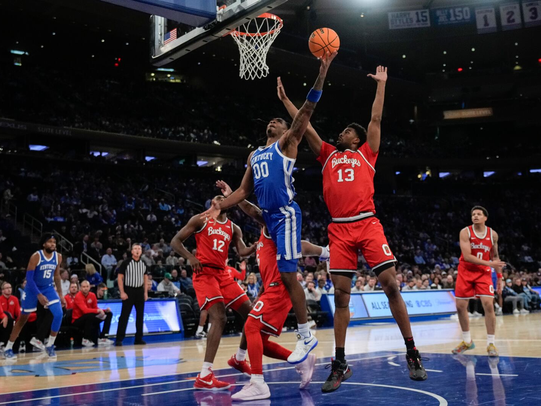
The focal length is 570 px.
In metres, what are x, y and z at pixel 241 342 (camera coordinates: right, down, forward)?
(-0.32, 1.53, 6.25)

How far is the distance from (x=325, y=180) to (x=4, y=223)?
17.2 m

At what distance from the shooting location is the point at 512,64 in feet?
128

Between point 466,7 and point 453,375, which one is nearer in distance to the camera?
point 453,375

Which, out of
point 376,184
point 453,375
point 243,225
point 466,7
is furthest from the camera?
point 376,184

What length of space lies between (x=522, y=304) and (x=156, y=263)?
13.7 m

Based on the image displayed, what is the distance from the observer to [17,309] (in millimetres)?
11493

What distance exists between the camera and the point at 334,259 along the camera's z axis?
5.39 m

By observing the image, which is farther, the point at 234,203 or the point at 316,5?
the point at 316,5

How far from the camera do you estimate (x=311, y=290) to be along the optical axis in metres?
16.0

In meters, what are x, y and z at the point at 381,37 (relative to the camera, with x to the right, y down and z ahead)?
(6.80, -10.08, 34.98)

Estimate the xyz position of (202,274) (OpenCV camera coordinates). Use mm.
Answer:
(-793, 833, 6620)

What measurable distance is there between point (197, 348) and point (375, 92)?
32.8 meters

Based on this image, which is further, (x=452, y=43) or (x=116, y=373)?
(x=452, y=43)

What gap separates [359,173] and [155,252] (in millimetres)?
14823

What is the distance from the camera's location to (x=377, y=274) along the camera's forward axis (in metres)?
5.42

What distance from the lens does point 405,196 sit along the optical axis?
37903 millimetres

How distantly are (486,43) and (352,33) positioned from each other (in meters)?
8.25

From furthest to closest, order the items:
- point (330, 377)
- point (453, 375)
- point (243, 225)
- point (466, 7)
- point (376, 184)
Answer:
point (376, 184) > point (466, 7) > point (243, 225) > point (453, 375) > point (330, 377)

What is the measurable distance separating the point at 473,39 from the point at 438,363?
31.3 metres

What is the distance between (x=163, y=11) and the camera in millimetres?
7283

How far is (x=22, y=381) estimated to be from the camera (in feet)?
22.3

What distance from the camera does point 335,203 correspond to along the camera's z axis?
5.52 metres
